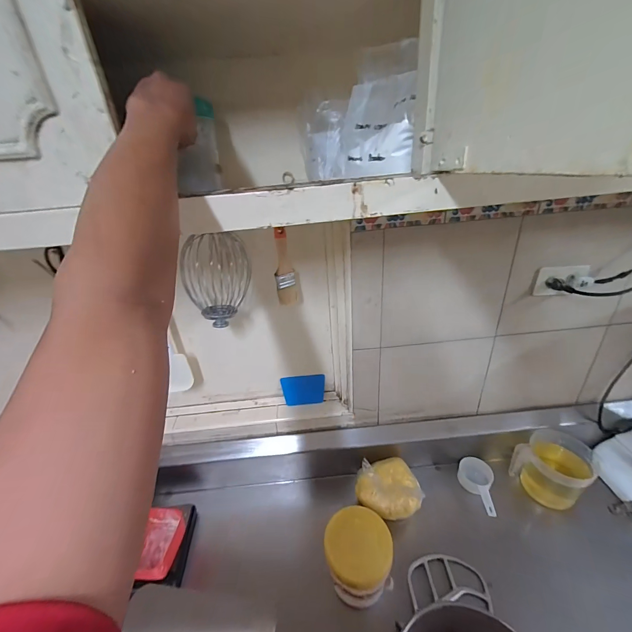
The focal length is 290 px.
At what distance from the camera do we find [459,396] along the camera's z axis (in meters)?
0.832

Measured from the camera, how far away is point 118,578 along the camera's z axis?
5.57 inches

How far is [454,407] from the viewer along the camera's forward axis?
0.841 m

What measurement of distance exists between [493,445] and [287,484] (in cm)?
66.4

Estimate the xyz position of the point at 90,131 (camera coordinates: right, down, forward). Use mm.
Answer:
(-243, -198, 316)

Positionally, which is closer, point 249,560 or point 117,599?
point 117,599

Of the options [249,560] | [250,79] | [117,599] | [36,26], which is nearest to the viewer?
[117,599]

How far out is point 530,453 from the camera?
2.458 feet

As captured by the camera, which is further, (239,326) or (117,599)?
(239,326)

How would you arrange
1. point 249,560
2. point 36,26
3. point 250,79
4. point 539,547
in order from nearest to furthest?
point 36,26 < point 250,79 < point 249,560 < point 539,547

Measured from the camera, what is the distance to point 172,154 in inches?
11.79

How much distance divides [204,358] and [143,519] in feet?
2.324

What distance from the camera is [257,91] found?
56.7 cm

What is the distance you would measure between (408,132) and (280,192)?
19.9 centimetres

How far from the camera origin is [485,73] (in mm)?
257

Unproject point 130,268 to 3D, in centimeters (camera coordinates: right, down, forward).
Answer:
(-12.5, -3.2, 19.8)

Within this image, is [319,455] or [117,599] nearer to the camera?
[117,599]

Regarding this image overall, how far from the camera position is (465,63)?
27.6 centimetres

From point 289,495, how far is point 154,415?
0.851 m

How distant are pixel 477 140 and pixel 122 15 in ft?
1.600

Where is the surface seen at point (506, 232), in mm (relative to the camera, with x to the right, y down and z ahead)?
(411, -181, 632)

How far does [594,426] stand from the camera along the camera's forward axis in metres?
0.852

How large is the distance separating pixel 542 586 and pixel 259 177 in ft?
4.192
